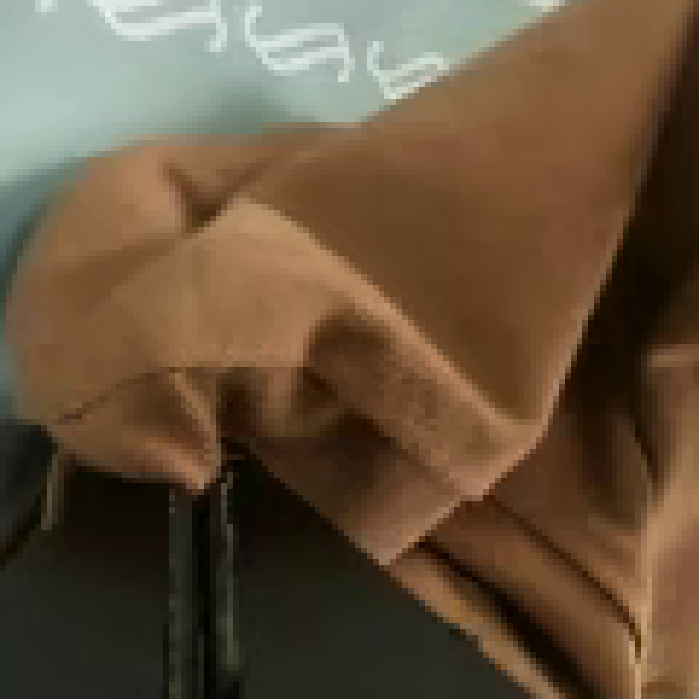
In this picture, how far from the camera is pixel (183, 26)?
18.6 centimeters
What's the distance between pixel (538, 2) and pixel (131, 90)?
11.3 centimeters
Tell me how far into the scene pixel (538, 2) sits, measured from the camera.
26.9 centimeters
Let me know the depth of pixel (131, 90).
18.3 centimeters
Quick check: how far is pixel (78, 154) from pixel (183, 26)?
2.3 centimeters
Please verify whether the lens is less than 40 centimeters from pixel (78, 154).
yes
